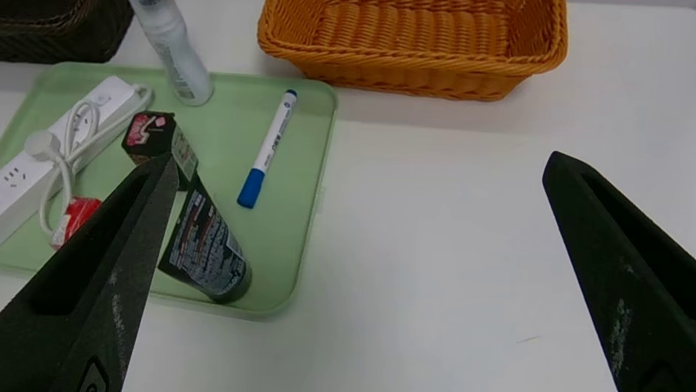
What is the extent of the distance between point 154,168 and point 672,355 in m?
0.11

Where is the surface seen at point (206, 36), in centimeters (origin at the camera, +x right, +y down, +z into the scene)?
(-18.0, -20.1, 60.0)

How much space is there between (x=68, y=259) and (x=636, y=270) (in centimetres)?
10.4

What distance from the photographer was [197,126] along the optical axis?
52.8 centimetres

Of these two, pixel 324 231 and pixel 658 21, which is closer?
pixel 324 231

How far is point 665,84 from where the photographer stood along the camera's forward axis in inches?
20.84

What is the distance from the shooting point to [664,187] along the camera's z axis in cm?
46.8

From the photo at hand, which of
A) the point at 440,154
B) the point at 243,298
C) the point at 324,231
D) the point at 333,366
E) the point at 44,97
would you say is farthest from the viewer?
the point at 44,97

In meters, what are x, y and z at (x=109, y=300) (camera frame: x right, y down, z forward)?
(-0.042, 0.018, 0.083)

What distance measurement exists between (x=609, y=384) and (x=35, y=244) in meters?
0.53

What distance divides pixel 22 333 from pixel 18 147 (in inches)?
22.17

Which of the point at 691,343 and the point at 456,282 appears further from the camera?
the point at 456,282

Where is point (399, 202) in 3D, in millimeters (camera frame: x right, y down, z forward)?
(48, 6, 472)

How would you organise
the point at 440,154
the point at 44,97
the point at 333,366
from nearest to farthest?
1. the point at 333,366
2. the point at 440,154
3. the point at 44,97

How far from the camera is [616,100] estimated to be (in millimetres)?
522

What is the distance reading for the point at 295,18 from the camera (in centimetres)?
53.7

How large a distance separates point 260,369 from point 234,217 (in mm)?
146

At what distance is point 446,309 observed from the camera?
1.367 feet

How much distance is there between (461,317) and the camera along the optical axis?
1.356 feet

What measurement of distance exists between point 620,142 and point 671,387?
1.563ft

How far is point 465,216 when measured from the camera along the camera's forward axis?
0.46 m

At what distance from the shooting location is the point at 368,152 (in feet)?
1.65

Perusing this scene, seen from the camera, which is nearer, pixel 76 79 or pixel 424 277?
pixel 424 277
